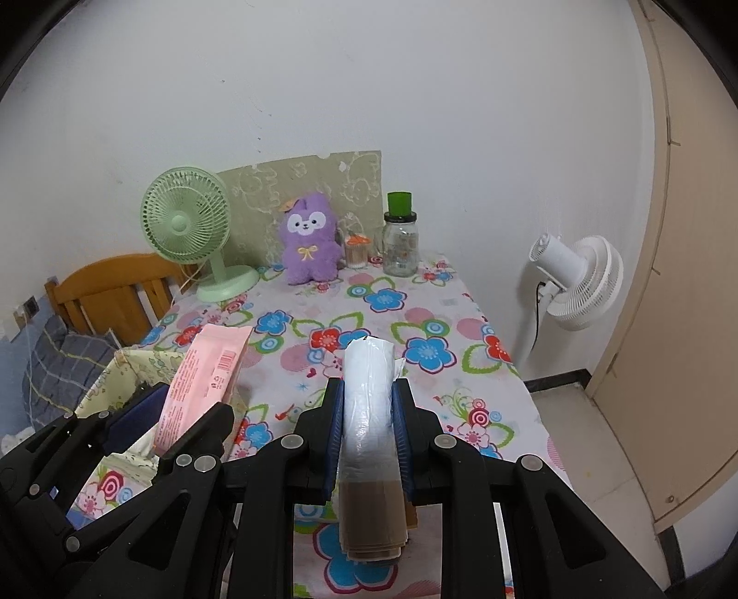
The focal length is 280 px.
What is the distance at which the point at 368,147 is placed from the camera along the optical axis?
0.605m

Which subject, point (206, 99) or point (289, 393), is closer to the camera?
point (289, 393)

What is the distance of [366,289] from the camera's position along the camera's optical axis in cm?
59.5

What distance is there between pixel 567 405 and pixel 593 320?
0.774 meters

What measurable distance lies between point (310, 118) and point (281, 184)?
0.187 meters

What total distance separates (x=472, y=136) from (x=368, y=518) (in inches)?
30.69

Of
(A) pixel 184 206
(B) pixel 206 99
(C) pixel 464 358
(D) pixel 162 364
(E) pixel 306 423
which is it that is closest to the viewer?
(E) pixel 306 423

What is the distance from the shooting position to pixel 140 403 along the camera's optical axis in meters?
0.108

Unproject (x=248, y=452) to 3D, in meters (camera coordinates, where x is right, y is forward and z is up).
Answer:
(-0.140, 0.287, -0.161)

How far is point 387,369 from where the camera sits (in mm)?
122

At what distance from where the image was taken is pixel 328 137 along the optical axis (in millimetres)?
585

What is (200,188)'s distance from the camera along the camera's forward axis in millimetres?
437

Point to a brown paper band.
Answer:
[372,516]

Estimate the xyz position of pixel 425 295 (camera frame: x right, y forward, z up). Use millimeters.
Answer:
(118, 564, 42)

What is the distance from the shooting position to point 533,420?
0.295 m

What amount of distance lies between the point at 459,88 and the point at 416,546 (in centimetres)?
85.9

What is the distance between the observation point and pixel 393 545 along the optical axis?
0.084 metres

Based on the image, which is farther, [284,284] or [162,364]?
[284,284]
